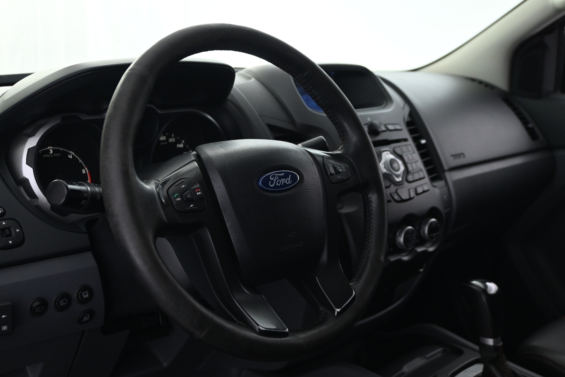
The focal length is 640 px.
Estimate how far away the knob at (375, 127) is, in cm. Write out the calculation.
Edges: (367, 128), (386, 128)
True size ≈ 3.1 cm
Apparent size = 386 - 367 = 19 px
Distance from the camera = focal length · true size / apparent size = 640 · 3.1 / 19 = 104.4 cm
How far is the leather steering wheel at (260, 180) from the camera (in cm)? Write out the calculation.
Edges: (246, 27), (246, 358)
True size ≈ 37.8 cm
Apparent size = 358 - 27 = 331 px
Distance from the camera = focal length · true size / apparent size = 640 · 37.8 / 331 = 73.1 cm
